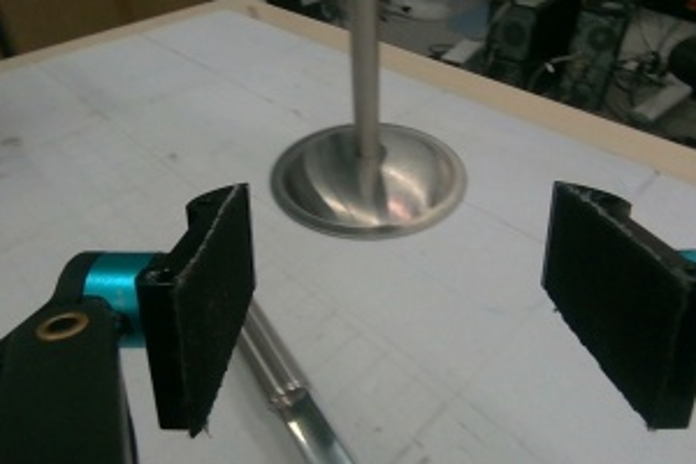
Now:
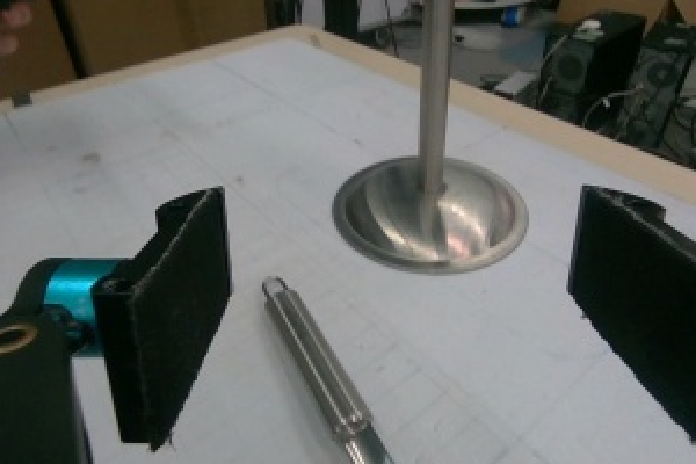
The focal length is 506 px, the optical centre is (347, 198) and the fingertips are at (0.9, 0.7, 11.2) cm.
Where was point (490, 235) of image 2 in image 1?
[430, 197]
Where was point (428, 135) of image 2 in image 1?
[361, 99]
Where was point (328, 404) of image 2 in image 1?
[265, 374]
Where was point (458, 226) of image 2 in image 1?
[398, 190]
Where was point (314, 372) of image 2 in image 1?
[250, 344]
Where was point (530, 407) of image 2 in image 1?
[468, 362]
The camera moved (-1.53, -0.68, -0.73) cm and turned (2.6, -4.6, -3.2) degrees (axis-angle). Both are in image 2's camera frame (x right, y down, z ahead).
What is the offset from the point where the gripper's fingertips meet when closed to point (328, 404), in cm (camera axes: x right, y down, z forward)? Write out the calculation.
Match in image 1: (265, 374)
Lens distortion: small
With the camera's turn undone = (265, 374) rotated by (-2.6, 4.6, 3.2) degrees = (295, 394)
Disparity in x = 295 - 328 = -33 px
Pixels from centre = 295 - 347 = -52 px
Depth = (focal length * move right - pixels from centre * move ahead) / disparity = (506 * (-1.53) - (-52) * (-0.73)) / (-33) = (-774.18 - 37.96) / (-33) = -812.14 / (-33) = 24.6 cm
Right of the camera = (x - centre x) * depth / focal length = (328 - 347) * 24.6 / 506 = -0.9 cm
Down from the camera = (y - centre y) * depth / focal length = (404 - 198) * 24.6 / 506 = 10.0 cm
Offset = (right, down, depth) - fingertips = (-0.9, 10.0, 24.6) - (0.9, 0.7, 11.2) = (-1.8, 9.3, 13.4) cm
Would the fingertips close on that exact spot? no
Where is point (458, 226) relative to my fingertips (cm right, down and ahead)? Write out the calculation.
Match in image 1: (398, 190)
Lens distortion: small
With the camera's turn undone = (398, 190) rotated by (-2.6, 4.6, 3.2) degrees = (439, 217)
Disparity in x = 439 - 458 = -19 px
Pixels from centre = 439 - 347 = 92 px
Depth = (focal length * move right - pixels from centre * move ahead) / disparity = (506 * (-1.53) - 92 * (-0.73)) / (-19) = (-774.18 - (-67.16)) / (-19) = -707.02 / (-19) = 37.2 cm
Right of the camera = (x - centre x) * depth / focal length = (458 - 347) * 37.2 / 506 = 8.2 cm
Down from the camera = (y - centre y) * depth / focal length = (226 - 198) * 37.2 / 506 = 2.1 cm
Offset = (right, down, depth) - fingertips = (8.2, 2.1, 37.2) - (0.9, 0.7, 11.2) = (7.3, 1.4, 26.0) cm
Would the fingertips close on that exact spot? no
